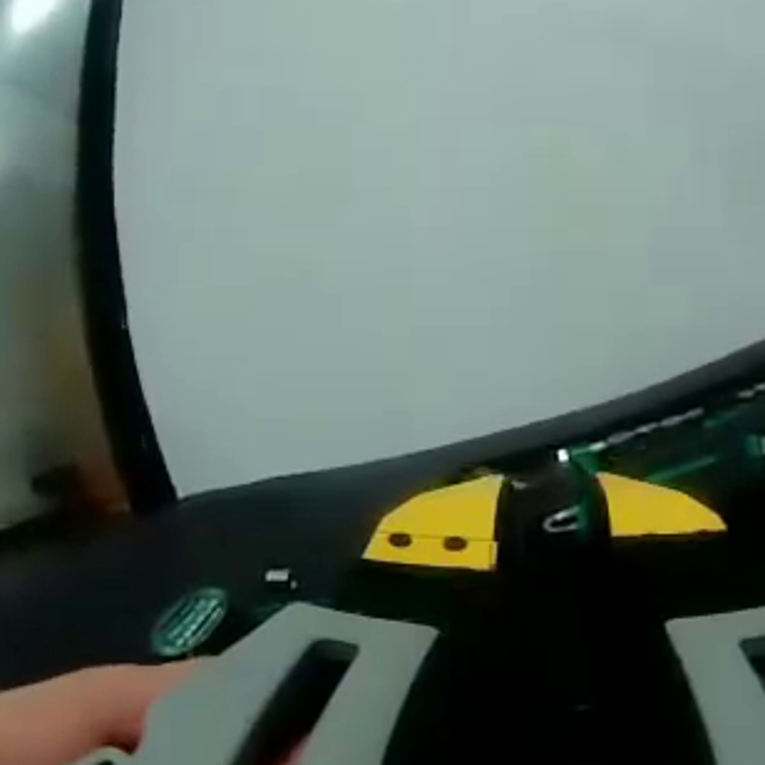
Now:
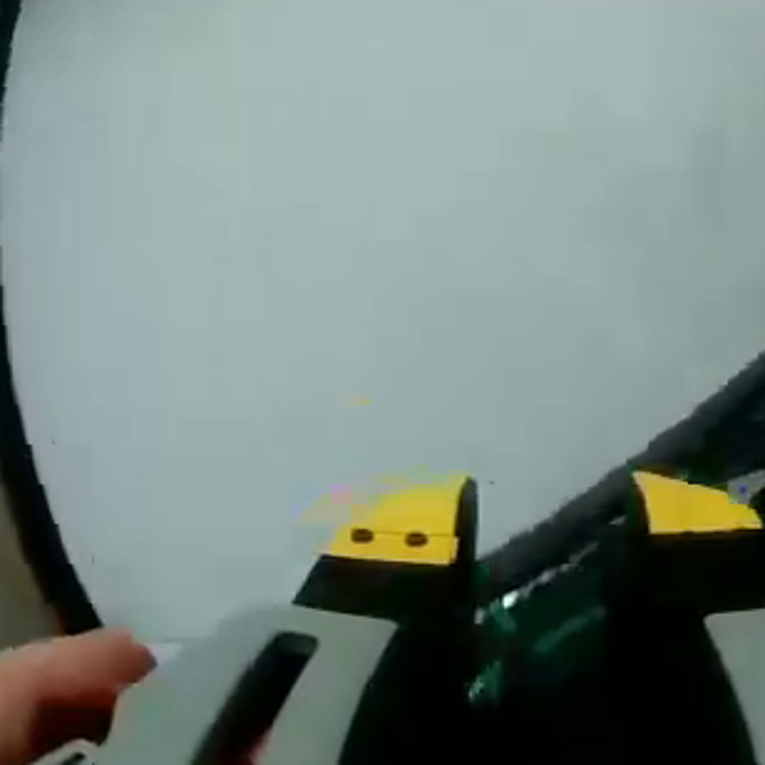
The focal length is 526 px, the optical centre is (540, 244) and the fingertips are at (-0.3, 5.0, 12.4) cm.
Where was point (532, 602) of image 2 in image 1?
[630, 447]
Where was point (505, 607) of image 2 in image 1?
[593, 451]
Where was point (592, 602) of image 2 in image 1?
[699, 456]
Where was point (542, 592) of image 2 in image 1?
[643, 439]
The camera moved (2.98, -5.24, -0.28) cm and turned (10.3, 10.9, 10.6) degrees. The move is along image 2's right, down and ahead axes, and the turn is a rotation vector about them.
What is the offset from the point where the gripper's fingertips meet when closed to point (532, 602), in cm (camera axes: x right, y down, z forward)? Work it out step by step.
Same point in image 1: (630, 447)
Lens distortion: too large to triangulate
Estimated depth ≈ 27.7 cm
Right of the camera ≈ -0.5 cm
Down from the camera ≈ 22.6 cm
Offset = (right, down, depth) - fingertips = (-0.5, 22.6, 27.7) - (-0.3, 5.0, 12.4) = (-0.2, 17.6, 15.3) cm
Between the fingers? no
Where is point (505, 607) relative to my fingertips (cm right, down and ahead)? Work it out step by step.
Same point in image 1: (593, 451)
Lens distortion: too large to triangulate
Estimated depth ≈ 29.0 cm
Right of the camera ≈ -2.3 cm
Down from the camera ≈ 24.2 cm
Offset = (right, down, depth) - fingertips = (-2.3, 24.2, 29.0) - (-0.3, 5.0, 12.4) = (-2.0, 19.2, 16.6) cm
Between the fingers? no
